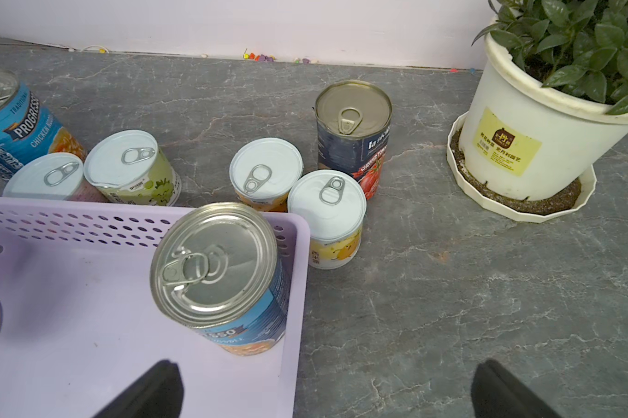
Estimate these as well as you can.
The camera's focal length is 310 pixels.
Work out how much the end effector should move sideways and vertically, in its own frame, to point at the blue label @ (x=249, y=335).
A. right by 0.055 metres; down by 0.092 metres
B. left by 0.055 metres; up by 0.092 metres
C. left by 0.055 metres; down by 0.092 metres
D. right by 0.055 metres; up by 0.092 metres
C

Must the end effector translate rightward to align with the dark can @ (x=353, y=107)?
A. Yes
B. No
A

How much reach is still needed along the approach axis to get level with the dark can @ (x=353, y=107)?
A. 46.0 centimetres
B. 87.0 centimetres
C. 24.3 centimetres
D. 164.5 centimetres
C

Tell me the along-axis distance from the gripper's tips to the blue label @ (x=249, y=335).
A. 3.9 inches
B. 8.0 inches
A

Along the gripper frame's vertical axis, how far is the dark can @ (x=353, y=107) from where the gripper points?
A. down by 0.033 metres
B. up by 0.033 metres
B

